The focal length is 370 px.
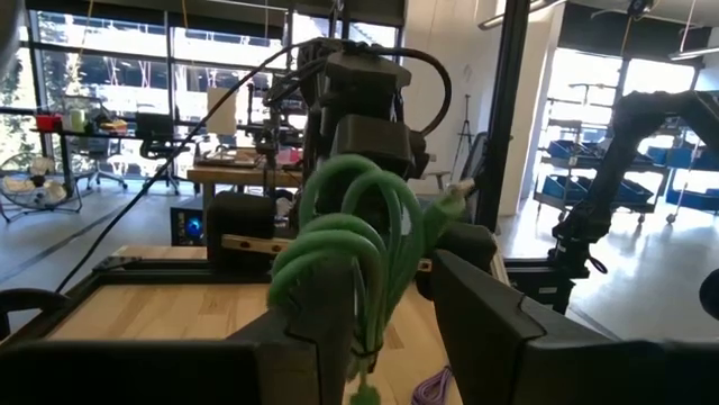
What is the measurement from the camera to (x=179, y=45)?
12.720ft

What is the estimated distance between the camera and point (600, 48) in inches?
172.01

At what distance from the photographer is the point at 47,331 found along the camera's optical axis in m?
0.493

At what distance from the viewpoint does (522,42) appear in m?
0.662

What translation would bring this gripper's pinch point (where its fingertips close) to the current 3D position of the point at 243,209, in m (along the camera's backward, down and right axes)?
(-0.121, -0.017, -0.085)

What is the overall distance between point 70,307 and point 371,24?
4.254 meters

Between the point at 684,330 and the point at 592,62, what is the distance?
3296mm

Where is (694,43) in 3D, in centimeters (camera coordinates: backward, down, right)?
(-438.1, -197.4, 403.8)

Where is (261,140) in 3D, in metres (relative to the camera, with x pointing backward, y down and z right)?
(-1.963, -0.356, -0.544)

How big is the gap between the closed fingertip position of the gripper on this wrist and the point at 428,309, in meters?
0.561

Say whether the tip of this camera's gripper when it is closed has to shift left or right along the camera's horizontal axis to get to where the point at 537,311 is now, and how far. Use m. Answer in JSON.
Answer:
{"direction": "right", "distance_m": 0.023}

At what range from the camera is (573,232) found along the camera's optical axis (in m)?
0.782

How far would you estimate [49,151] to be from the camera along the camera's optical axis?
11.471ft

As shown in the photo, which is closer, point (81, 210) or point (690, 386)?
point (690, 386)

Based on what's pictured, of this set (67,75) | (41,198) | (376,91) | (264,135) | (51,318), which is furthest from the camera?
(67,75)

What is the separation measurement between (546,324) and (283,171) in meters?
1.880

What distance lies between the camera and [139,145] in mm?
3851

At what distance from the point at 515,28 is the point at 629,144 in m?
0.295

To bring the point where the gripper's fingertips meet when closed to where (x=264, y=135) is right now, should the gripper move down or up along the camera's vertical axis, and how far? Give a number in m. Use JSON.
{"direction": "up", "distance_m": 0.403}

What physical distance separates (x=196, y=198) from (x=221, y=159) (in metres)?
0.777

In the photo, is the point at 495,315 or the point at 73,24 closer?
the point at 495,315

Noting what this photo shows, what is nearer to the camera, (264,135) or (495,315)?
(495,315)

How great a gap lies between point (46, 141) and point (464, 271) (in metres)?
4.605

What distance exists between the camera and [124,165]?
4000mm

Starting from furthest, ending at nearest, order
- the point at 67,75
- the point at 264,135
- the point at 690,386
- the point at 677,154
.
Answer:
1. the point at 677,154
2. the point at 67,75
3. the point at 264,135
4. the point at 690,386

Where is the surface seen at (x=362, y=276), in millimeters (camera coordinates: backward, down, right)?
(-110, 21, 0)

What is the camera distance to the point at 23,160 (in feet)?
11.472
